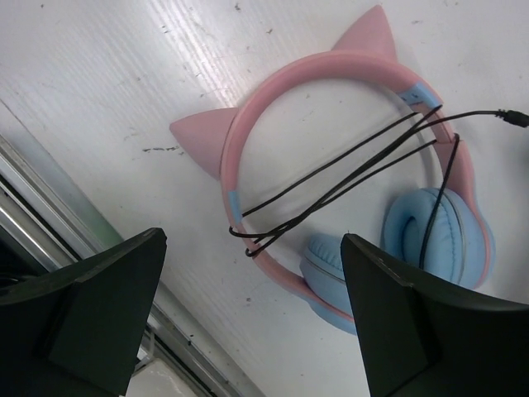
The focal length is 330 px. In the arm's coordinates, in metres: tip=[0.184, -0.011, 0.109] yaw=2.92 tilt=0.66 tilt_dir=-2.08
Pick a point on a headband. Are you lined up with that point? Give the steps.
Headband: pixel (235, 161)
Spot straight below the gripper: (233, 199)
Offset right in the picture ≈ 0.003 m
Offset up in the picture ≈ 0.024 m
Picture right, in the arm's axes = (cos(yaw), sin(yaw)) = (cos(2.92), sin(2.92)) = (-0.976, 0.220)
Picture up, in the arm's axes = (-sin(yaw), cos(yaw)) = (-0.220, -0.976)
Move = offset right × picture right + offset up × picture up = 0.003 × (-0.976, 0.220) + 0.024 × (-0.220, -0.976) = (-0.008, -0.023) m
Goal = tip + move = (0.184, -0.011) + (-0.008, -0.023) = (0.176, -0.034) m
Distance to move = √((-0.008)² + (-0.023)²) = 0.024 m
Lined up (within 0.02 m)? 0.024 ≥ 0.02, so no
